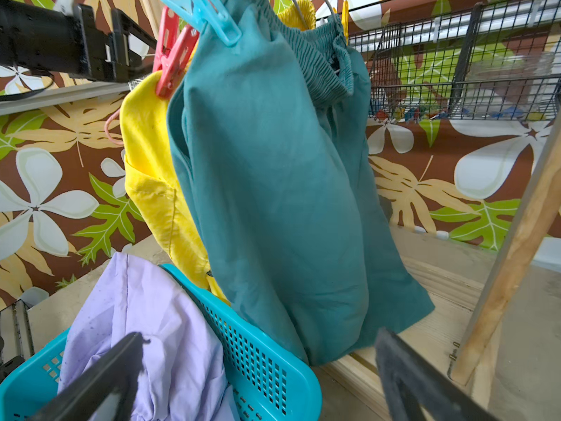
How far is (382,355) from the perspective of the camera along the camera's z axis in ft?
0.308

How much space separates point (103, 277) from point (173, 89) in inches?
13.24

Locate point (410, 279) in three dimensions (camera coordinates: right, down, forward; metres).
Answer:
(0.223, 0.111, 0.435)

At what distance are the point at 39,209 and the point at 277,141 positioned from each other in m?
0.714

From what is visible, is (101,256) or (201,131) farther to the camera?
(101,256)

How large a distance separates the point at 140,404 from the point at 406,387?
0.275 m

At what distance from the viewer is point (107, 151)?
622mm

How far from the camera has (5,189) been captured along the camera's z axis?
47.6 cm

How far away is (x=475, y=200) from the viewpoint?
0.534m

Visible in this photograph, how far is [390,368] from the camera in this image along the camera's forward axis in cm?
8.9

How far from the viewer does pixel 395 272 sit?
0.438 metres

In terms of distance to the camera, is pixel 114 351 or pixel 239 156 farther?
pixel 239 156

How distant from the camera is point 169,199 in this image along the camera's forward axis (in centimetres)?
20.8

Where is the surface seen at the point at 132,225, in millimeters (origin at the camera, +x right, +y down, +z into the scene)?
(-485, 44, 725)

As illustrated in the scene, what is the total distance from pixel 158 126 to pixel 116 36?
0.466 feet

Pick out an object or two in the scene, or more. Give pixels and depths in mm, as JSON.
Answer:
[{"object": "turquoise perforated plastic basket", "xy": [251, 356], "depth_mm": 313}]

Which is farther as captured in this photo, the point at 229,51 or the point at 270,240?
the point at 270,240

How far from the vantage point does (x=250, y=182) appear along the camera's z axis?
6.35 inches
